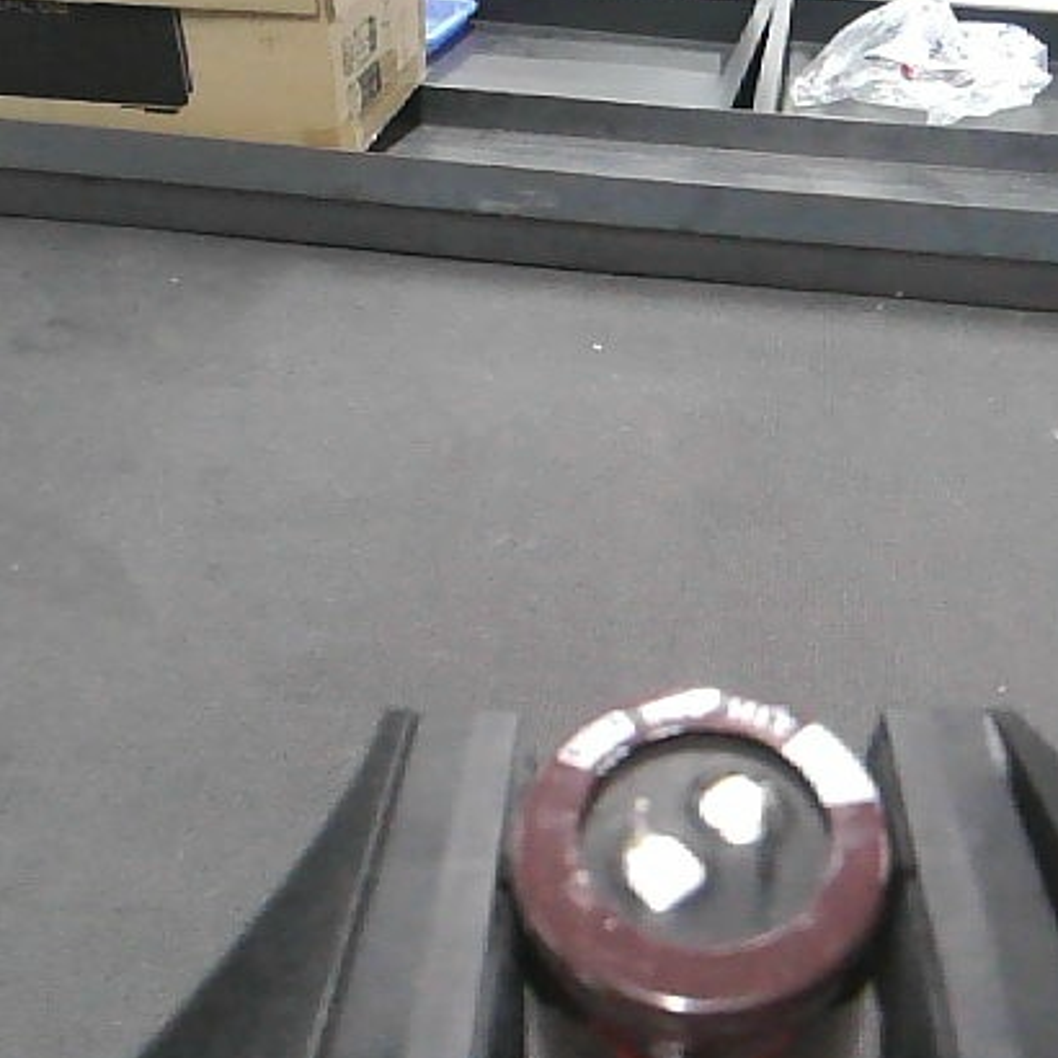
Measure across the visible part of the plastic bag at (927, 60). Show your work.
True size ≈ 26.9 cm
Opposite edges: (826, 48), (1049, 75)
Size in the image = sqrt((1049 - 826)^2 + (75 - 48)^2) = 225 px
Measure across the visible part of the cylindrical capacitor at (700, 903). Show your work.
True size ≈ 2.6 cm
Opposite edges: (517, 903), (883, 903)
Size in the image = 883 - 517 = 366 px
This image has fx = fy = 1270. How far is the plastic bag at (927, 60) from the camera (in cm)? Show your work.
Distance = focal length * true size / size in the image = 1270 * 26.9 / 225 = 151.8 cm
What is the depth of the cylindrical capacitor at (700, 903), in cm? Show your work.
Distance = focal length * true size / size in the image = 1270 * 2.6 / 366 = 9.0 cm
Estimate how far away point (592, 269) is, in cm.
95.6
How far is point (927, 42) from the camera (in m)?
1.54
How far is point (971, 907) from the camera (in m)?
0.09
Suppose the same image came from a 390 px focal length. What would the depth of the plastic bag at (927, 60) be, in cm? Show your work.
Distance = focal length * true size / size in the image = 390 * 26.9 / 225 = 46.6 cm
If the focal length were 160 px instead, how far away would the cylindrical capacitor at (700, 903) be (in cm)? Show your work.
Distance = focal length * true size / size in the image = 160 * 2.6 / 366 = 1.1 cm
